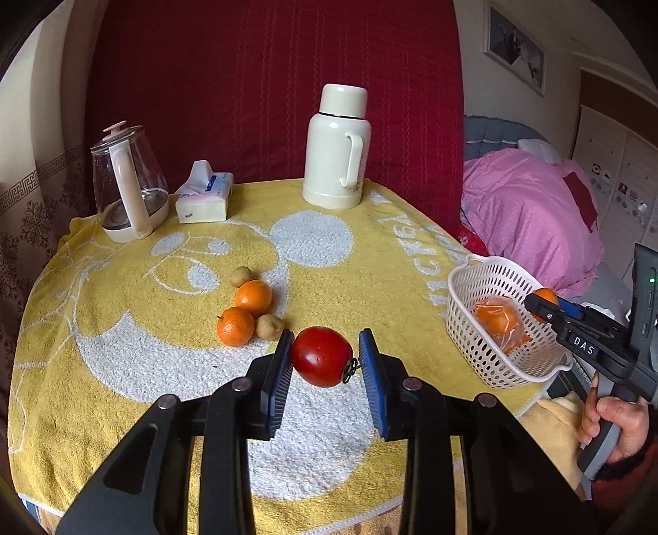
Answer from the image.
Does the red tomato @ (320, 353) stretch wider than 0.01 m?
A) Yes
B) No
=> A)
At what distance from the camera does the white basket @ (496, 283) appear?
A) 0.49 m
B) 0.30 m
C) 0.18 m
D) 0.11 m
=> B)
